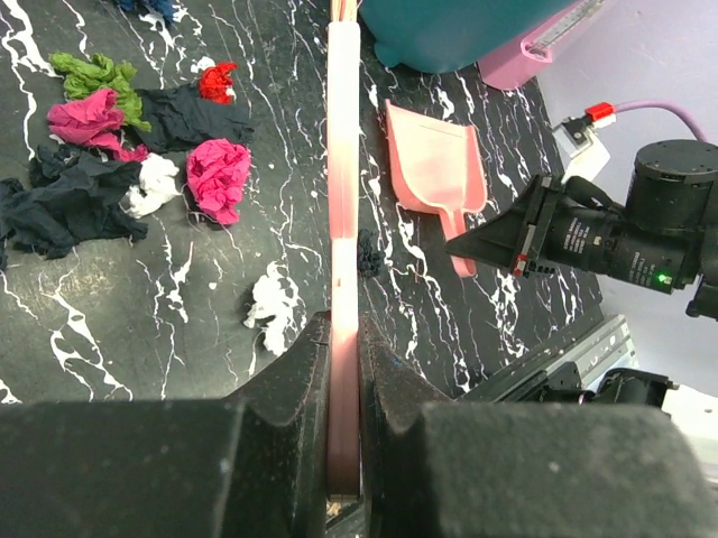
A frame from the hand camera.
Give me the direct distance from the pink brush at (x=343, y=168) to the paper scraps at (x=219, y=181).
Around 23.1 cm.
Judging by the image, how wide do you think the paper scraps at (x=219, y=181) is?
Around 4.5 cm.
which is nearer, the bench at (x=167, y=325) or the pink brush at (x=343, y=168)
The pink brush.
